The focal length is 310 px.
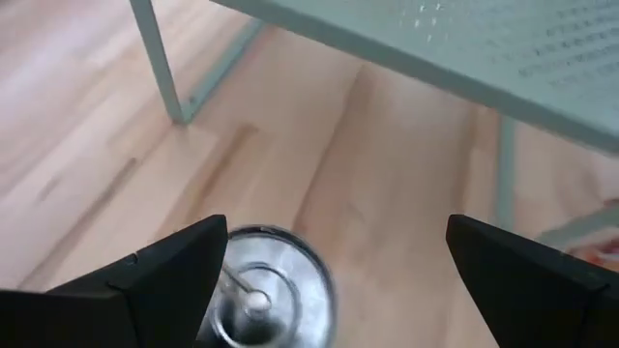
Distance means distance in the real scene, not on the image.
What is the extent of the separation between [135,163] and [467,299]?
0.957 feet

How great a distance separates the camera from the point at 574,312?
2.43 inches

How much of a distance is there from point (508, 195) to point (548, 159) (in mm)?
85

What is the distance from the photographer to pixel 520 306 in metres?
0.075

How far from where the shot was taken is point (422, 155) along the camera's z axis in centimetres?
31.4

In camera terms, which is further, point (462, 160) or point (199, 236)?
point (462, 160)

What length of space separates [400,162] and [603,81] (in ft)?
0.531

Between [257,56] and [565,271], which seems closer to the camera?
[565,271]

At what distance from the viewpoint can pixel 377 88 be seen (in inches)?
13.72

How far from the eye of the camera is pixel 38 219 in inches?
8.82

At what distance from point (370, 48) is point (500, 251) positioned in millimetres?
110

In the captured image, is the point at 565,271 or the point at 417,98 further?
the point at 417,98

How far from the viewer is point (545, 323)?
0.068m

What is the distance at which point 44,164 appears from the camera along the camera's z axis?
0.798 ft

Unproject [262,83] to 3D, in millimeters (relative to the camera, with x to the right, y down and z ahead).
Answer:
(-51, -96, 323)

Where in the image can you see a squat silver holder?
(268,296)

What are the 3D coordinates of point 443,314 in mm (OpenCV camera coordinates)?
(102, 107, 240)

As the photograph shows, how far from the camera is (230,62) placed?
32.8cm
